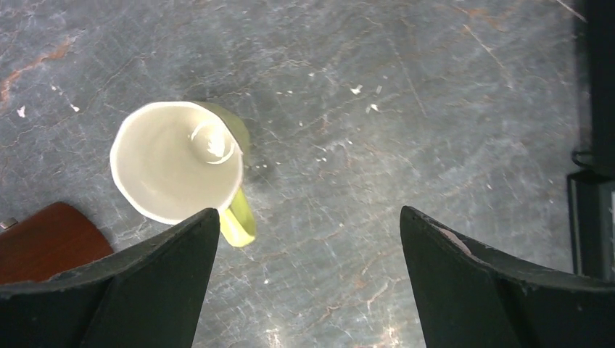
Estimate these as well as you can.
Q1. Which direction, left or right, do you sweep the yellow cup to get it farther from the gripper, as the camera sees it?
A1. left

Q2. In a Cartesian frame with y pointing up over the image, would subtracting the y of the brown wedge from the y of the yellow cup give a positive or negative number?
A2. positive

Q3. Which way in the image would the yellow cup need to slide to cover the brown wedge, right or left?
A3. left

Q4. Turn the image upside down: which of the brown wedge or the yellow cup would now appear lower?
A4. the yellow cup

